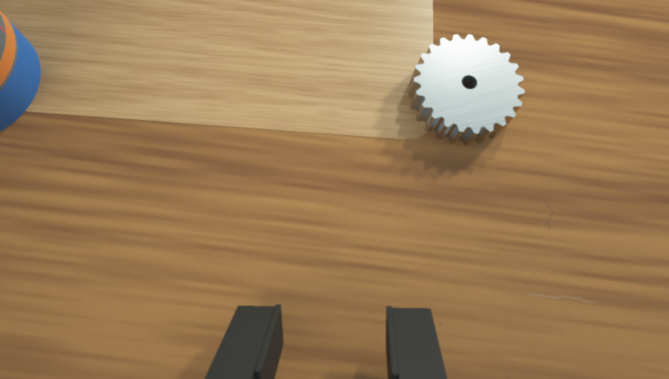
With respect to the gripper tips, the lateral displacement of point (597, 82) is 10.3 centimetres right.
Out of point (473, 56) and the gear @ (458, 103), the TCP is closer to the gear @ (458, 103).
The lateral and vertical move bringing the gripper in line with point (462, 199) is 4.5 centimetres right and 2.9 centimetres up.
